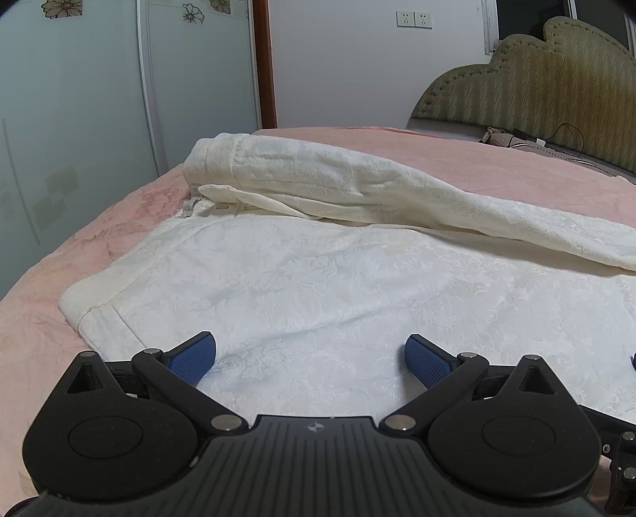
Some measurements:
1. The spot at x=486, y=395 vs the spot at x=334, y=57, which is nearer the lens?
the spot at x=486, y=395
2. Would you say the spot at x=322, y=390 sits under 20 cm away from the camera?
yes
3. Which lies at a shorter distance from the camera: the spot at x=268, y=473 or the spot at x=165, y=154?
the spot at x=268, y=473
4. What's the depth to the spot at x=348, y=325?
15.6 cm
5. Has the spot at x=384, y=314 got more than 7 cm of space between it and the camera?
yes
